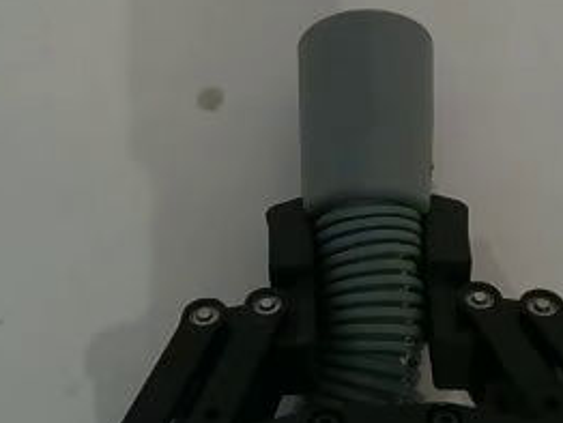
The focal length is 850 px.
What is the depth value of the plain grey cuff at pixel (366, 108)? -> 160 mm
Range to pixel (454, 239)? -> 156 mm
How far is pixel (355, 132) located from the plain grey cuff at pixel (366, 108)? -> 5 mm
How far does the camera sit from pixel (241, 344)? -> 145 mm
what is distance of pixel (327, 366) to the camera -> 155 mm
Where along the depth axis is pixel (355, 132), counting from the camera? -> 160 mm
